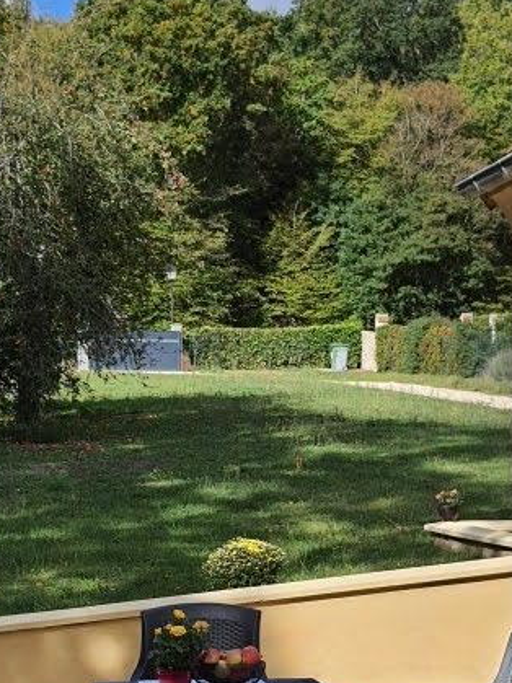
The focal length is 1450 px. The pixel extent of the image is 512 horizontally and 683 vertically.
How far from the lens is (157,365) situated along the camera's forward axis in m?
47.2

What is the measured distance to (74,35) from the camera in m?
36.2

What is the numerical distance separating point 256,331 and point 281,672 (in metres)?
39.7

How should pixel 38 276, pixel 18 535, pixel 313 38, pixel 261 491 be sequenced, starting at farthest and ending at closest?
pixel 313 38 → pixel 38 276 → pixel 261 491 → pixel 18 535

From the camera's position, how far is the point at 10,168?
72.8ft

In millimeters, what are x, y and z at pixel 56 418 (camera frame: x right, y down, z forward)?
(-3640, 1394, 26187)

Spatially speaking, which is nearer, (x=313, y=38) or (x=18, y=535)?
(x=18, y=535)

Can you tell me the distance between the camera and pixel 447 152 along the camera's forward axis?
5386 cm

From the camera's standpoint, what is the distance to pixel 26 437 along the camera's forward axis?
2373cm

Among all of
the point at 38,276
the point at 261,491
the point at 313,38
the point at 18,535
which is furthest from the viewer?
the point at 313,38

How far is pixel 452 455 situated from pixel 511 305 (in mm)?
31753

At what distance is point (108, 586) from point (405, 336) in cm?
3218

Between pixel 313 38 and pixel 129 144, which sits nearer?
pixel 129 144

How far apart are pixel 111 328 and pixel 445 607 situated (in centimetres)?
1443

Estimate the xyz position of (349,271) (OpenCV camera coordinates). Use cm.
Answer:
(336, -250, 5277)

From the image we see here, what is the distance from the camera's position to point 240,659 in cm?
530

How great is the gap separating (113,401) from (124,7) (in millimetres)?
25094

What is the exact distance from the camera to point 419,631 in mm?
9772

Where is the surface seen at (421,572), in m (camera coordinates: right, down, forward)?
(1.12, 1.56, 9.74)

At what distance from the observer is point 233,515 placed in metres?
15.8

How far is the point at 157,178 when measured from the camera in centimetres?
2492

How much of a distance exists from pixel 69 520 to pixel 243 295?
3780 centimetres

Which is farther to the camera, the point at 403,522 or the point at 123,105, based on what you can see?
the point at 123,105
